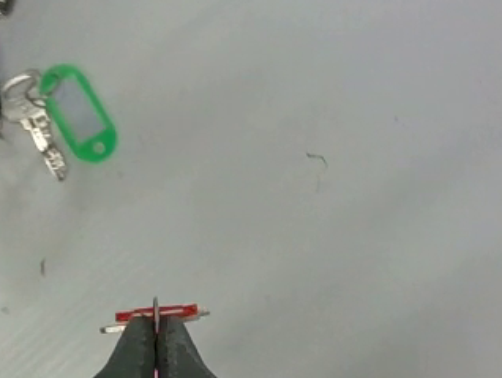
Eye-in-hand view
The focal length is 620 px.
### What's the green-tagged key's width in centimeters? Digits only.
2.3

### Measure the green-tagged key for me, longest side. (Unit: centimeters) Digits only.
4.9

